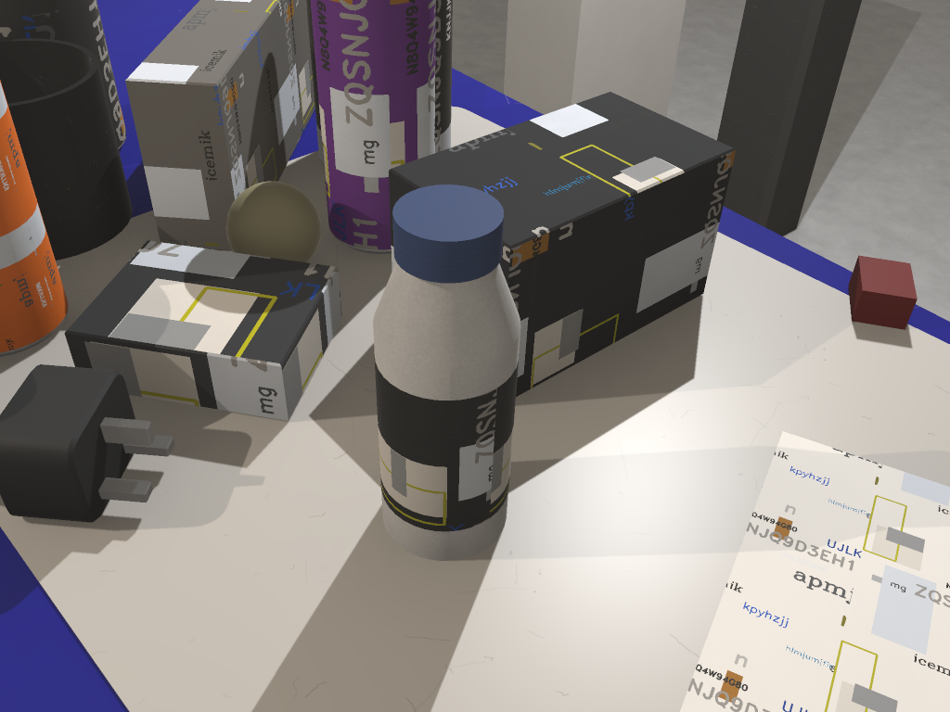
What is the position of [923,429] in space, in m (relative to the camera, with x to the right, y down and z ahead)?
(0.177, 0.029, 0.367)

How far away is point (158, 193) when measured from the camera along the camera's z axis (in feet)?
1.422

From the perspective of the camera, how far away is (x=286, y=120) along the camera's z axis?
511 mm

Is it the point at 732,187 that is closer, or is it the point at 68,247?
the point at 68,247

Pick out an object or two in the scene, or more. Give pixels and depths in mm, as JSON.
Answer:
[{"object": "bottle", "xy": [446, 375], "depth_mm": 259}, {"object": "block", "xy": [881, 292], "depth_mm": 410}]

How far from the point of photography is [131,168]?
0.514 m

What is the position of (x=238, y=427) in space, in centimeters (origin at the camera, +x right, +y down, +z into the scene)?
(-9.0, 2.8, 35.7)

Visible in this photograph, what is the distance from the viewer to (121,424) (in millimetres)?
313

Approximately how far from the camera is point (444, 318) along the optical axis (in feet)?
0.829

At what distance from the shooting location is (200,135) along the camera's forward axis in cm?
41.3

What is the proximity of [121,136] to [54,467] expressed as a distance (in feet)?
0.936

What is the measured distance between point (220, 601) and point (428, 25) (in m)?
0.246

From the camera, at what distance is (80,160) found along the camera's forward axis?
1.391 feet

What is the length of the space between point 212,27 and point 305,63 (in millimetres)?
101

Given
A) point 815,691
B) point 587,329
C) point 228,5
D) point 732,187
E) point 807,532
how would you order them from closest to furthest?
point 815,691 → point 807,532 → point 587,329 → point 228,5 → point 732,187

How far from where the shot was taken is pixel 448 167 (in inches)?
14.43

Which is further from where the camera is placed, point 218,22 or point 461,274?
point 218,22

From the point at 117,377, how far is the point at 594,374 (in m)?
0.185
